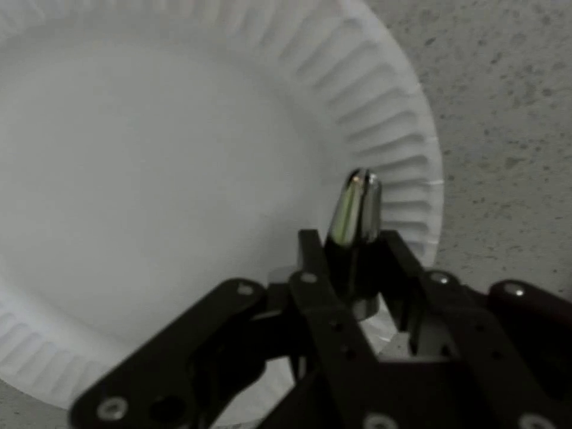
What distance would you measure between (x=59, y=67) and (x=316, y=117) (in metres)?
0.088

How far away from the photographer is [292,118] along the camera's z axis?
15.8 cm

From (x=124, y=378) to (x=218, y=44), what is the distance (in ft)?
0.340

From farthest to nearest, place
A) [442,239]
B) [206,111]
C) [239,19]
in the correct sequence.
[442,239]
[206,111]
[239,19]

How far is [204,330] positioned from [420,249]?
0.106 meters

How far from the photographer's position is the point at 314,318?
0.101m

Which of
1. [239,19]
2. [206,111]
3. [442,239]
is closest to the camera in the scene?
[239,19]

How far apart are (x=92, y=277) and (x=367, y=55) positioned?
0.148 meters

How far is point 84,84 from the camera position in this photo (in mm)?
148

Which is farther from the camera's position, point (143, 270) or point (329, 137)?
point (143, 270)

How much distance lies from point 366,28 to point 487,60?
1.85 inches

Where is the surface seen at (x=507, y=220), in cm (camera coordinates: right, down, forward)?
(9.3, 0.3, 18.9)

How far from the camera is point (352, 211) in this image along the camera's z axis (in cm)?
15.6

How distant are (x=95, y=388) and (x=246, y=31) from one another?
0.358 feet

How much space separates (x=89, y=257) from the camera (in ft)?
0.617

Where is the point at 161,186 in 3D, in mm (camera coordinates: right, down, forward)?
(-50, -11, 173)

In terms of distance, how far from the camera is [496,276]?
20.4 centimetres

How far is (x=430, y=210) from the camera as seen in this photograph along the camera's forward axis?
0.170 metres

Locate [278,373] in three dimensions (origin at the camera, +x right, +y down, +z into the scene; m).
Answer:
(-0.004, 0.075, 0.205)

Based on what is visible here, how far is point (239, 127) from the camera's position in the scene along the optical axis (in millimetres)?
161

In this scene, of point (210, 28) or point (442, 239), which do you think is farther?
point (442, 239)

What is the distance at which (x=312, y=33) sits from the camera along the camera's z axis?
0.138m

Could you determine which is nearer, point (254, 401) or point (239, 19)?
point (239, 19)
